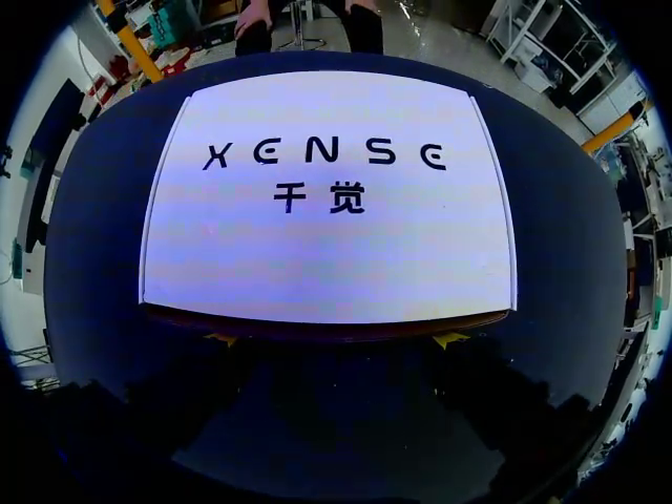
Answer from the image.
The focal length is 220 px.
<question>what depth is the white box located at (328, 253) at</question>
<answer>8.2 centimeters</answer>
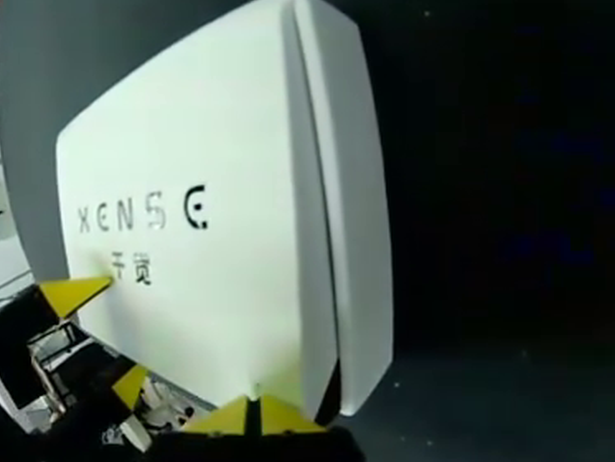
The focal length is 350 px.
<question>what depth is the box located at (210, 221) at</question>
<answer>10.7 centimeters</answer>
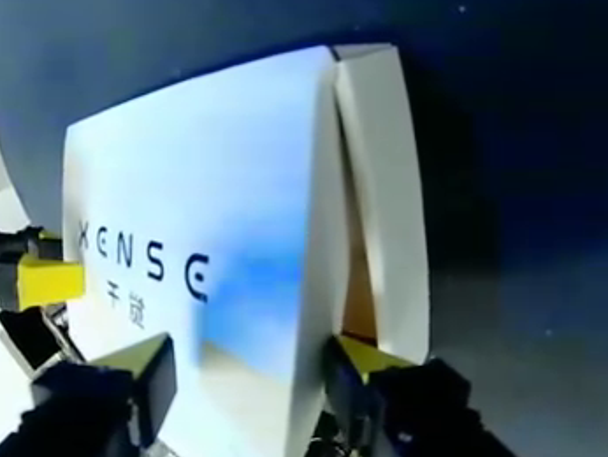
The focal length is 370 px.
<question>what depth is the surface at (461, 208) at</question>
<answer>12.8 centimeters</answer>
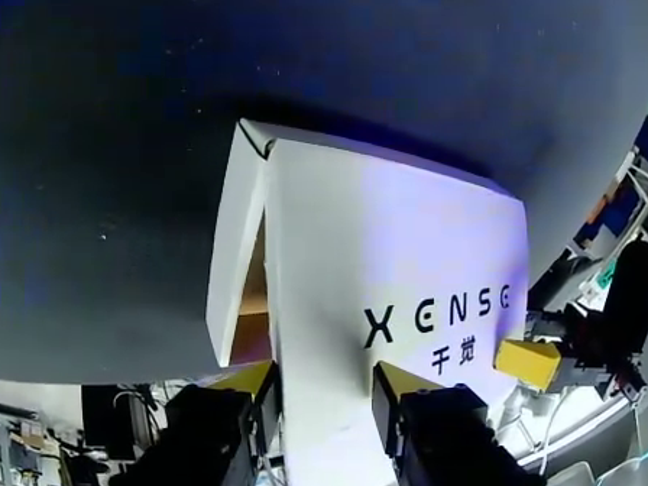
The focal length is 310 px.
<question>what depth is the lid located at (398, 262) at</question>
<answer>11.0 centimeters</answer>
